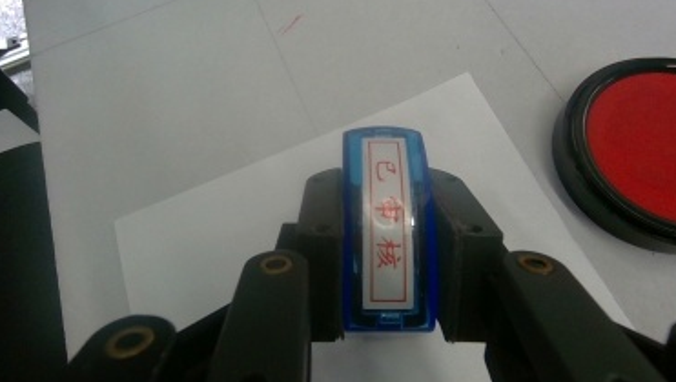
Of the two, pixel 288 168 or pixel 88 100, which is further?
pixel 88 100

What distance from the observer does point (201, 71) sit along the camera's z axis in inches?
6.70

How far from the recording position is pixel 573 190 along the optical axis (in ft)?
0.434

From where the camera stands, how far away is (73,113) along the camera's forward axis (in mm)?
170

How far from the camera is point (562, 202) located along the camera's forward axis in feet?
0.446

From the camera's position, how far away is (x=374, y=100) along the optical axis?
0.157 meters

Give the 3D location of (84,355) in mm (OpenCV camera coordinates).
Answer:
(-33, 21, 52)

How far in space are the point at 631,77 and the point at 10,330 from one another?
0.244 m

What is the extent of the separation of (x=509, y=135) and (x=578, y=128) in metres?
0.023

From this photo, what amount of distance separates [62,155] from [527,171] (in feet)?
0.599

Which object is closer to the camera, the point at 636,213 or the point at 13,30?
the point at 636,213

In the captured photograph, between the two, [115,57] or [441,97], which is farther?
[115,57]

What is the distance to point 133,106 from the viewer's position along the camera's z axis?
168 millimetres

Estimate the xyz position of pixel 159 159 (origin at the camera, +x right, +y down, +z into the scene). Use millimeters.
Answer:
(-71, -13, 158)

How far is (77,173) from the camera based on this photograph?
0.160m

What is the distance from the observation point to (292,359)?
48mm

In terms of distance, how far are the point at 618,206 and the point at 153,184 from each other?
0.533 feet

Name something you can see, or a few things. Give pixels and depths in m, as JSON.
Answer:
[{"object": "blue stamp", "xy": [389, 226], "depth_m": 0.074}]
